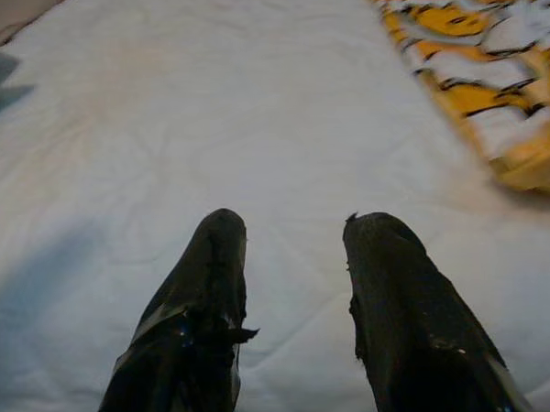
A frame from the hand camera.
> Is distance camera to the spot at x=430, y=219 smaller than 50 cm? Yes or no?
Yes.
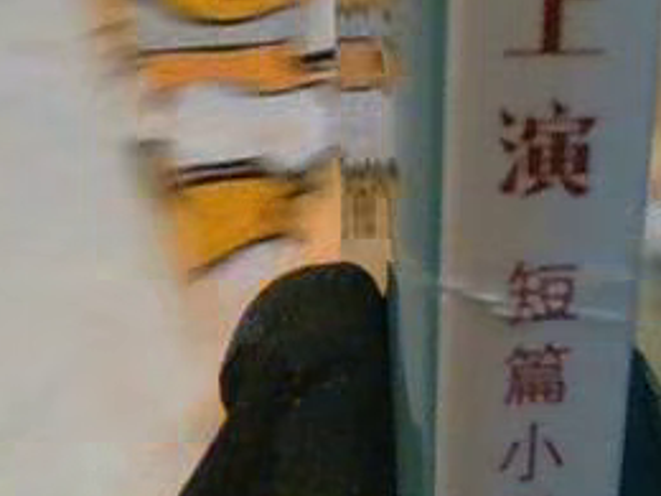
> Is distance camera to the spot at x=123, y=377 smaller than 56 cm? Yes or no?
Yes.
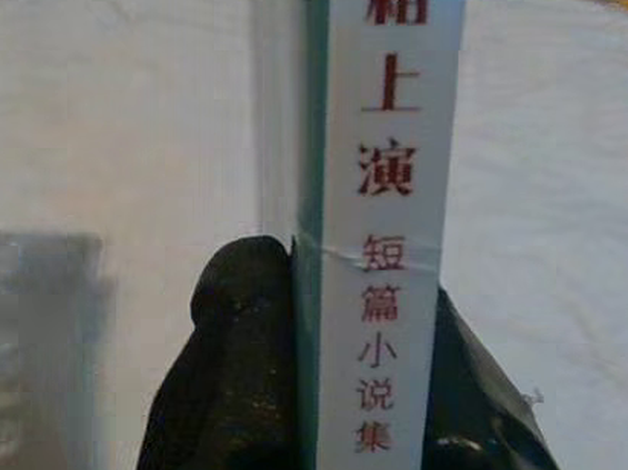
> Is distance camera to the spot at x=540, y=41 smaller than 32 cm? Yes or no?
No.
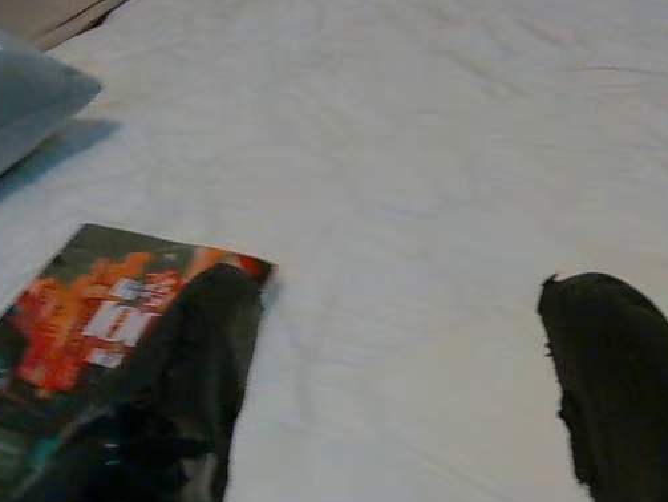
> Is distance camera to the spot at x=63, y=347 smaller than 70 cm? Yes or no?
Yes.
